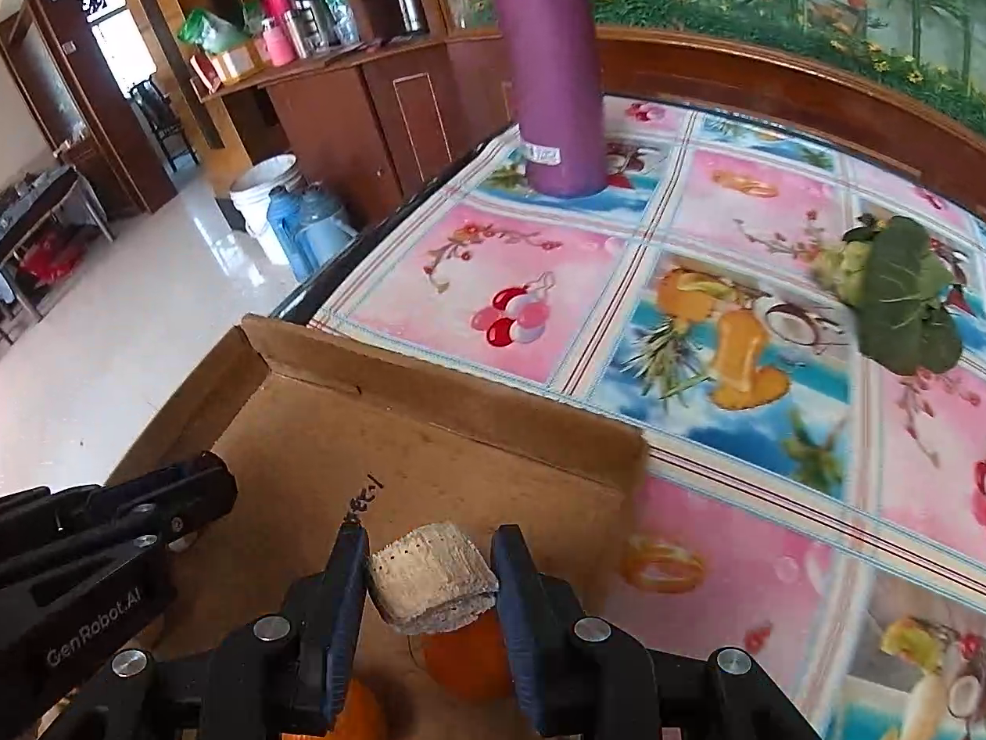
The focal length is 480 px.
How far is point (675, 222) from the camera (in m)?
0.263
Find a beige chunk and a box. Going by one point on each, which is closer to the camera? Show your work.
Beige chunk: pixel (430, 583), depth ≈ 10.4 cm
Box: pixel (321, 424), depth ≈ 22.4 cm
Depths: 10.4 < 22.4
Closer: beige chunk
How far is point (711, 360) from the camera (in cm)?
19.7
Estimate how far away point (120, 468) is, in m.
0.196
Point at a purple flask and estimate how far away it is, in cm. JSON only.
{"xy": [539, 14], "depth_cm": 20.7}
